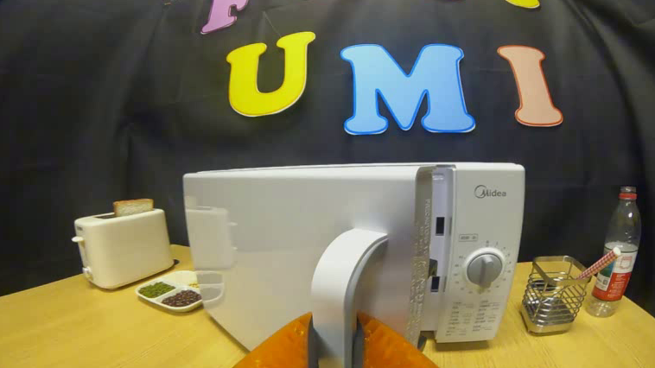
Which is closer: pixel (269,126), pixel (159,311)? Format: JSON
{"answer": "pixel (159,311)"}
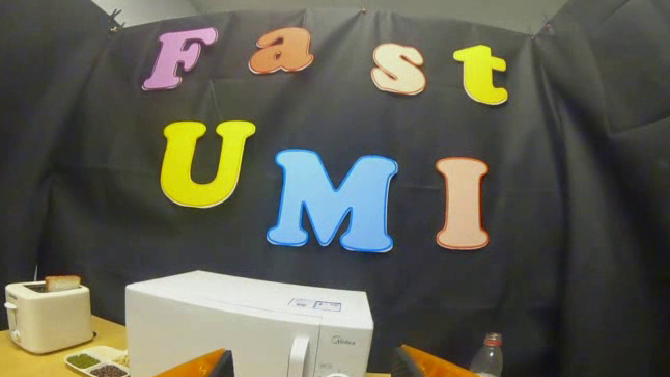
Which is closer: pixel (135,254), pixel (583,169)? Format: JSON
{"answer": "pixel (583,169)"}
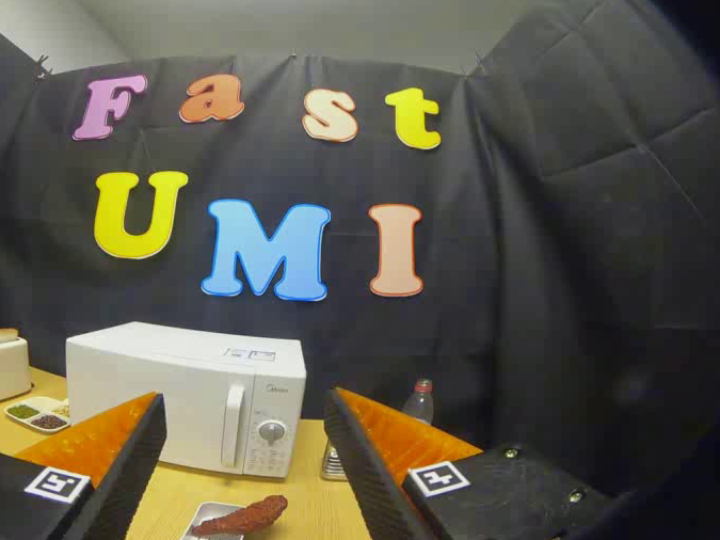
Which is closer: pixel (433,211), pixel (249,11)? Format: JSON
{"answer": "pixel (433,211)"}
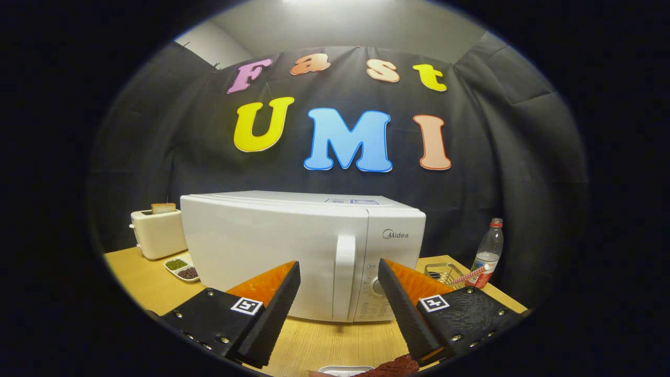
Which is closer: pixel (278,286), pixel (428,145)? Format: JSON
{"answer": "pixel (278,286)"}
